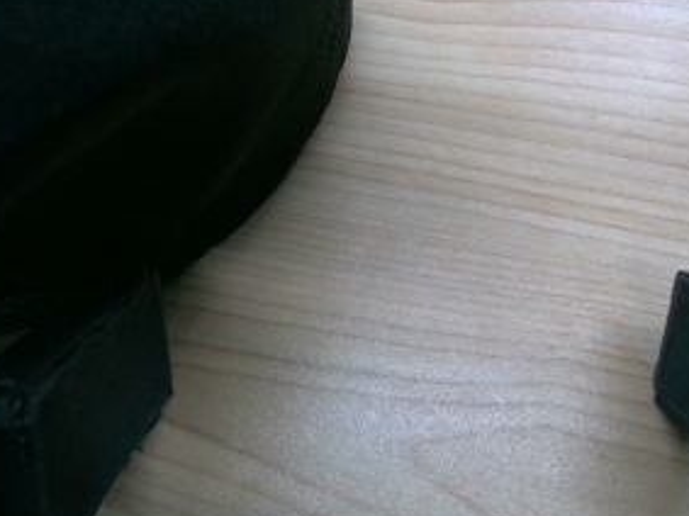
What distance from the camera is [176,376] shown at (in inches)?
3.99

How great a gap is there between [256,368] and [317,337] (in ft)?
0.042

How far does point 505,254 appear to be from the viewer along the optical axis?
10.9cm

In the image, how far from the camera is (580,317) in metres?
0.101

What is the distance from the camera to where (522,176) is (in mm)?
117

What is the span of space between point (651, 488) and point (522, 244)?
0.163ft

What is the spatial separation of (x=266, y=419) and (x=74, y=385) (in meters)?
0.041

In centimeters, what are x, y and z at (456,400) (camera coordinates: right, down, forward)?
(2.0, 2.6, 9.6)

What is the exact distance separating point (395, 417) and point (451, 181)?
0.053 m

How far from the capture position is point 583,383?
0.314 ft

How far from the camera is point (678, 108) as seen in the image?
12.5 centimetres

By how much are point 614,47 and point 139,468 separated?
14.7 cm

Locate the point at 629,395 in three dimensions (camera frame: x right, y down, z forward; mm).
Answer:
(52, 25, 94)

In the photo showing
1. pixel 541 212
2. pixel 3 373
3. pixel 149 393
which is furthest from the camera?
pixel 541 212

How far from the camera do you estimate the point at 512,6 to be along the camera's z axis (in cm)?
14.4

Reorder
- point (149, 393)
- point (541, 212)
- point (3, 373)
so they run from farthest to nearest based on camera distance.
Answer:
point (541, 212) > point (149, 393) > point (3, 373)

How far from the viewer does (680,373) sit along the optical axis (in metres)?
0.077

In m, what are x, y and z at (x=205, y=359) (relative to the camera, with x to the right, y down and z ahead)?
(-0.026, 0.019, 0.102)

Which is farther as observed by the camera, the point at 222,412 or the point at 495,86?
the point at 495,86

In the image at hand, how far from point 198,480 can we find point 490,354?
0.057 m

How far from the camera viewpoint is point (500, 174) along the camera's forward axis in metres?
0.118

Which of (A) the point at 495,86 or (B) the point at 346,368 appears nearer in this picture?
(B) the point at 346,368

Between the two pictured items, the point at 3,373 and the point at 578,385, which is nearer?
the point at 3,373
